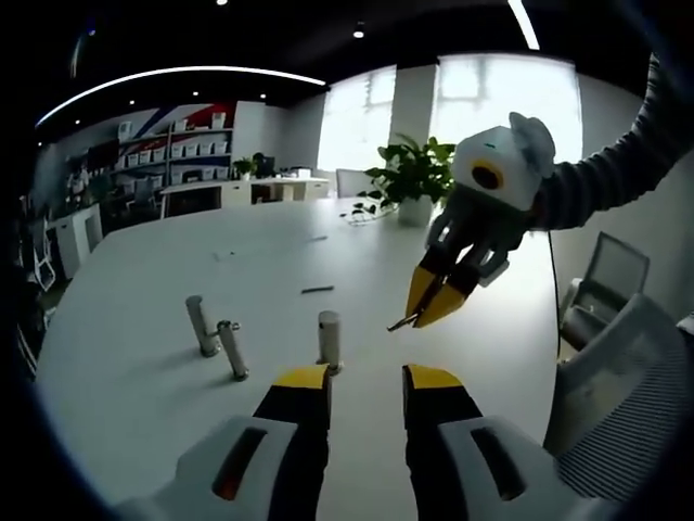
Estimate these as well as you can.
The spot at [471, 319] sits 31 centimeters from the camera.
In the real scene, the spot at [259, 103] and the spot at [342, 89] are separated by 208 centimeters, point to point.
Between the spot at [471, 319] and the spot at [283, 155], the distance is 566 centimeters.
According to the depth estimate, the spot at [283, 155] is 485 centimeters from the camera.
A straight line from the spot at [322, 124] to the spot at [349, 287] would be 447 centimeters long.
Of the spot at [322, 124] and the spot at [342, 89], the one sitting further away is the spot at [322, 124].
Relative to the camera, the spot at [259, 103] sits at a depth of 388 centimeters.
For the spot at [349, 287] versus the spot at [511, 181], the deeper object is the spot at [349, 287].
